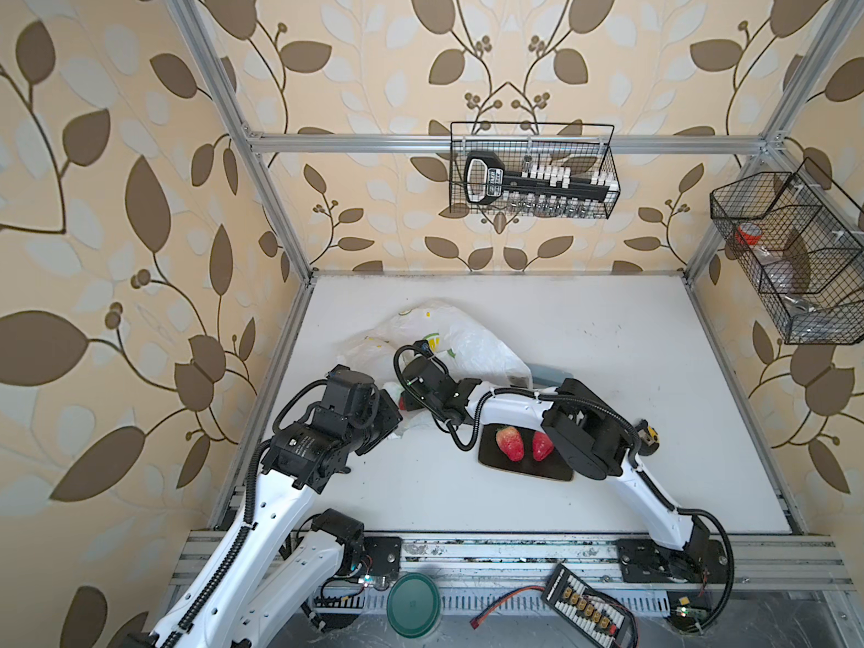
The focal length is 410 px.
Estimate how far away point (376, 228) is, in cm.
113.9
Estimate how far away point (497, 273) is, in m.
1.264
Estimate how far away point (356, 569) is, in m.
0.723
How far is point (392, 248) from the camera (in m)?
1.196
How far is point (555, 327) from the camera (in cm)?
110.1
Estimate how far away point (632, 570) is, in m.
0.739
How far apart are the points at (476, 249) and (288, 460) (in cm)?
83.2
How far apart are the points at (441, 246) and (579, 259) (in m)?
0.418
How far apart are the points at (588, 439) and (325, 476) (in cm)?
35.4
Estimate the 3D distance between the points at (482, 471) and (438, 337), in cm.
32.6
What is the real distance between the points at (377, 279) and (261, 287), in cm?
31.3
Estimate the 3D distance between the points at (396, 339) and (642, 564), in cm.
69.4
